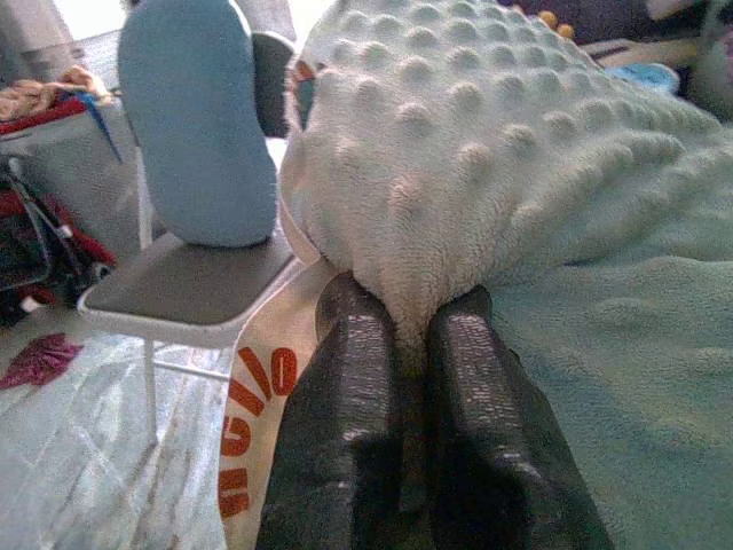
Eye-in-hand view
**Question:** camera to the spot at pixel x=457, y=389 longer than camera to the spot at pixel x=601, y=343?
**Answer:** no

**Question:** What's the range from the camera to the spot at pixel x=113, y=289? [metres] Round it. Answer in a sentence.
**Answer:** The range from the camera to the spot at pixel x=113, y=289 is 0.85 meters.

**Question:** does the spot at pixel x=385, y=355 sit closer to the lens than the spot at pixel x=162, y=179 does
**Answer:** yes

**Question:** So how far away from us is the spot at pixel x=465, y=218 in this picture? [metres] Round it. Answer in a sentence.
**Answer:** The camera sees the spot at pixel x=465, y=218 at a depth of 0.09 meters.

**Question:** Quick sanity check: the spot at pixel x=569, y=188 more than 0.042 meters out from the camera?
**Answer:** yes

**Question:** If you measured straight from the spot at pixel x=385, y=355 to the spot at pixel x=569, y=188 with a ruler, what would you get? [metres] Round it. Answer in a sentence.
**Answer:** The estimated distance from the spot at pixel x=569, y=188 to the spot at pixel x=385, y=355 is 0.06 meters.

